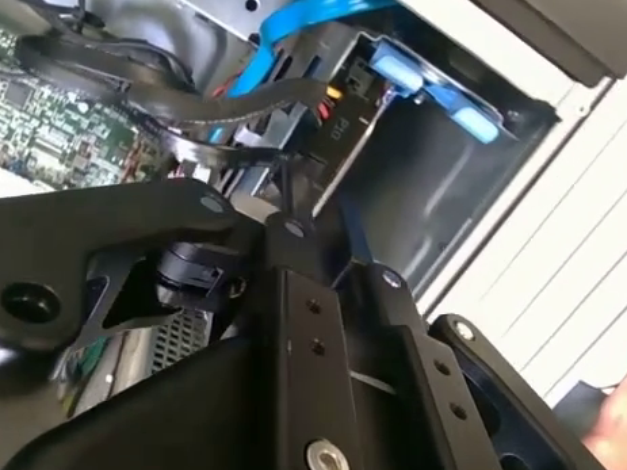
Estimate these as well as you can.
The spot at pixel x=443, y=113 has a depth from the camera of 244 mm.
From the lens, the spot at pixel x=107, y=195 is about 97 mm away.
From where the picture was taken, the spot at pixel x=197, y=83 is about 301 mm away.
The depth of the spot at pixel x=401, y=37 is 166 mm.
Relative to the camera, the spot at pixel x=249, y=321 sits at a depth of 97 mm.
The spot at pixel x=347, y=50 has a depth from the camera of 165 mm.
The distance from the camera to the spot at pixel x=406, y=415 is 88 mm.
